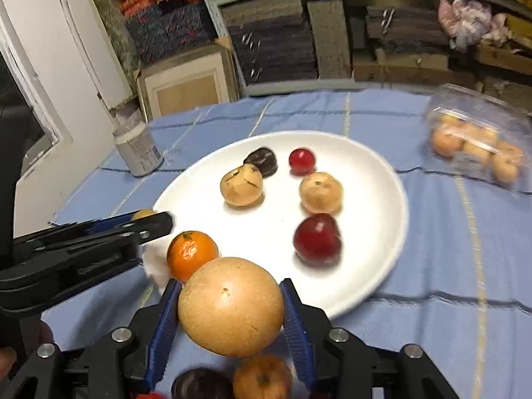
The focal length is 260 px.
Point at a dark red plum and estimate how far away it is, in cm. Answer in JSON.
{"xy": [318, 239], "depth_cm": 18.7}
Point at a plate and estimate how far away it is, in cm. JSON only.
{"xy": [373, 205], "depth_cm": 22.0}
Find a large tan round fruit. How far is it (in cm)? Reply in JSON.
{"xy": [231, 302], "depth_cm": 9.7}
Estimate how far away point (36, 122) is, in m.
1.043
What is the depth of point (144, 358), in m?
0.067
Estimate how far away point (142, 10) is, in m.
1.106
